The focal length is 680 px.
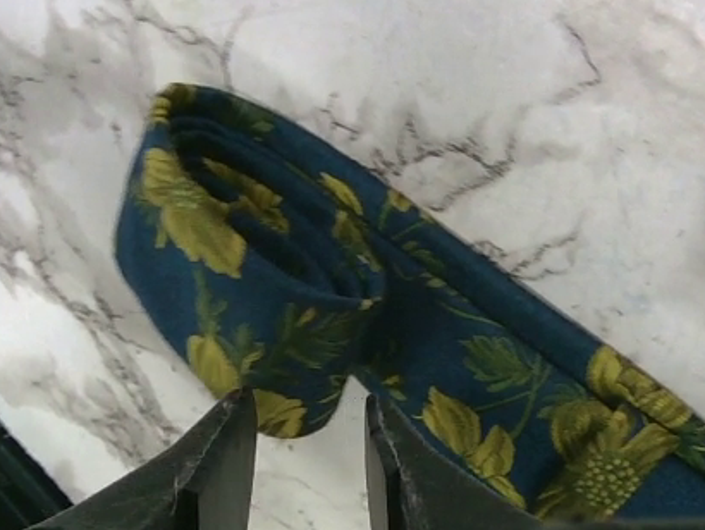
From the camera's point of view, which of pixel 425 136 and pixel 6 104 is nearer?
pixel 425 136

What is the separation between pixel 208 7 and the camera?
210 millimetres

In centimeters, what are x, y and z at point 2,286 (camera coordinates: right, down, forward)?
(-15.7, 1.0, 29.6)

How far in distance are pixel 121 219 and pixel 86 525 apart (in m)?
0.111

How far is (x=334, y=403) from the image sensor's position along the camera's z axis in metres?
0.158

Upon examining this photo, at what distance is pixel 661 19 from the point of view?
0.483ft

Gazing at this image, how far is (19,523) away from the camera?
1.015ft

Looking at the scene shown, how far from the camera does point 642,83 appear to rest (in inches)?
5.93

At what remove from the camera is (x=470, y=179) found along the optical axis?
0.174 meters

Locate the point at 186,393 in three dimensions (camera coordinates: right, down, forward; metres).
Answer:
(-0.061, 0.047, 0.243)

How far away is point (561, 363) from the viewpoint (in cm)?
16.1

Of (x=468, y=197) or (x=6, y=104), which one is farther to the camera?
(x=6, y=104)

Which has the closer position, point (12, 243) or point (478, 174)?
point (478, 174)

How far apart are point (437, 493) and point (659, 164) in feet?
0.327

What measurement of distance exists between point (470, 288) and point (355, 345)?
0.132ft

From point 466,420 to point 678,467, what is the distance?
49mm

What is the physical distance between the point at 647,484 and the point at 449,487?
79 mm

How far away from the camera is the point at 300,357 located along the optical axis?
14.5cm

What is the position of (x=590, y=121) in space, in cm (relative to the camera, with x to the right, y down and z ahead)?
(5.4, -3.2, 15.7)

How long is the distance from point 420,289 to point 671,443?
68 mm

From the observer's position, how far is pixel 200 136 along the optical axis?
0.179m

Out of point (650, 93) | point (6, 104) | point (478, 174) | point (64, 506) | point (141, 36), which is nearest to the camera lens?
point (650, 93)

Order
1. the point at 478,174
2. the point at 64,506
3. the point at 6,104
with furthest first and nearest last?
the point at 64,506 > the point at 6,104 > the point at 478,174
